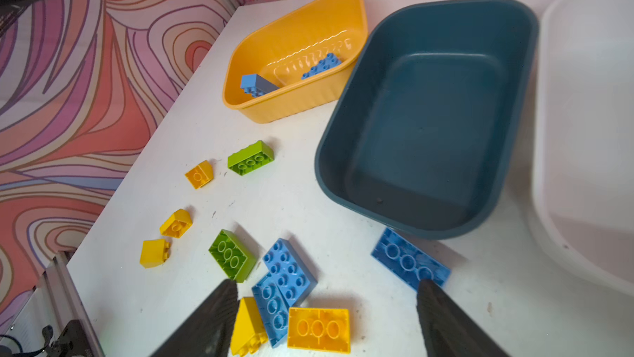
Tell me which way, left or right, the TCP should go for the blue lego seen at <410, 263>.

right

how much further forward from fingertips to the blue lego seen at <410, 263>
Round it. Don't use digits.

nine centimetres

